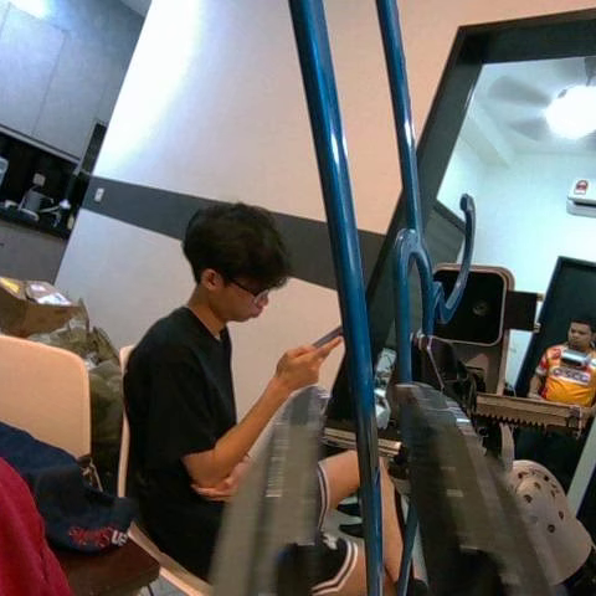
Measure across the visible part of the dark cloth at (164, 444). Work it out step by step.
True size ≈ 18.2 cm
Edges: (130, 447), (217, 440)
Size in the image = √((217 − 130)² + (447 − 440)²) = 87 px
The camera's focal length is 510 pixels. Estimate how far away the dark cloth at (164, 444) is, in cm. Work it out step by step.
Depth = focal length × true size ÷ size in the image = 510 × 18.2 ÷ 87 = 106.7 cm
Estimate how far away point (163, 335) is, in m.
1.052
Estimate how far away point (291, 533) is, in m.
0.069
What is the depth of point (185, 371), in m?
1.026
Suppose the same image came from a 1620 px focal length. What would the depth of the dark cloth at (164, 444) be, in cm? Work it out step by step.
Depth = focal length × true size ÷ size in the image = 1620 × 18.2 ÷ 87 = 338.9 cm
